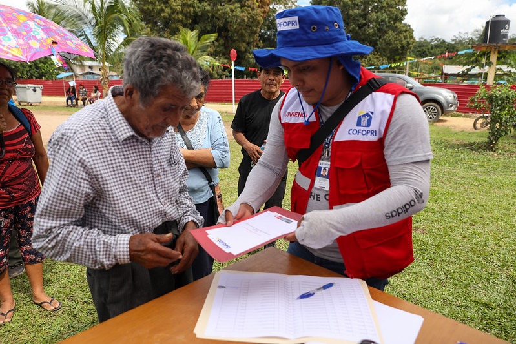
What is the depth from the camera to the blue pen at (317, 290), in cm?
129.8
